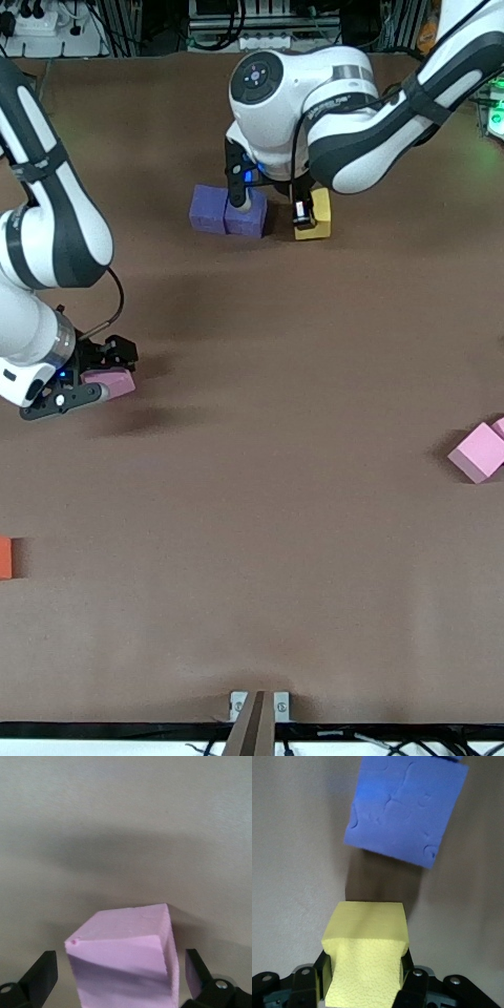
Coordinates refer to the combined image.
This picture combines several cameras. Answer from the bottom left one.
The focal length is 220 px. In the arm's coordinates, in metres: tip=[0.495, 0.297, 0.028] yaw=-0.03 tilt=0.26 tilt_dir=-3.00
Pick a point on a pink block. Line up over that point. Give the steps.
Pink block: at (122, 962)
Where the gripper would land: (121, 952)
Gap right in the picture ≈ 0.013 m
Gap up in the picture ≈ 0.014 m (measured in the arm's xy plane; from this camera angle, the point appears below the landing spot)
Picture right, in the arm's axes = (cos(yaw), sin(yaw)) = (cos(-0.03), sin(-0.03)) = (1.000, -0.030)
Picture up, in the arm's axes = (-sin(yaw), cos(yaw)) = (0.030, 1.000)
Move = gap right × picture right + gap up × picture up = 0.013 × (1.000, -0.030) + 0.014 × (0.030, 1.000) = (0.013, 0.014) m
New position = tip + move = (0.495, 0.297) + (0.013, 0.014) = (0.508, 0.311) m
Distance to move = √(0.013² + 0.014²) = 0.019 m
Lined up before the move (within 0.02 m)? 0.019 < 0.02, so yes
